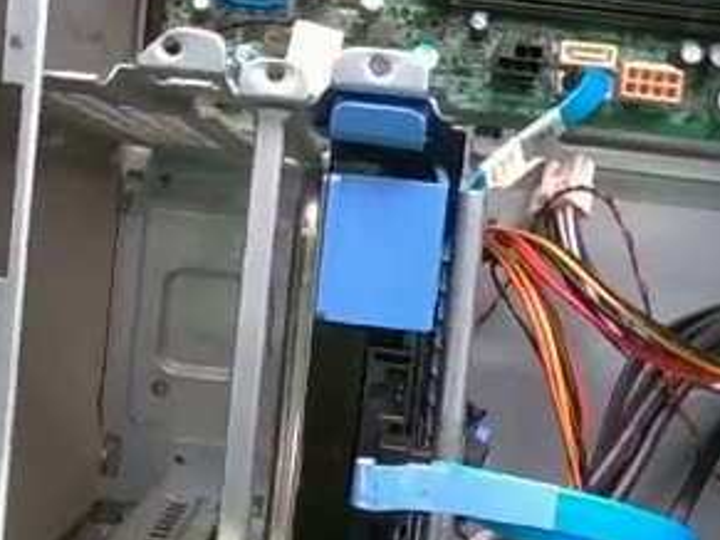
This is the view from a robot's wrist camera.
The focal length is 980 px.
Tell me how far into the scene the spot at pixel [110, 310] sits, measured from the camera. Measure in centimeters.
32.9 centimeters
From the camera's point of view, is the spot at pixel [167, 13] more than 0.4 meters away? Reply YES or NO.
NO
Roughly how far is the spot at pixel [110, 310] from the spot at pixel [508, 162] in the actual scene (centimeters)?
14.7 centimeters
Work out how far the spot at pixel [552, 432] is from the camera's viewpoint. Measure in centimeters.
32.6 centimeters
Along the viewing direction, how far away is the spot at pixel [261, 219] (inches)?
7.0 inches
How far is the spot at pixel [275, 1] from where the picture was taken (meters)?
0.309 meters
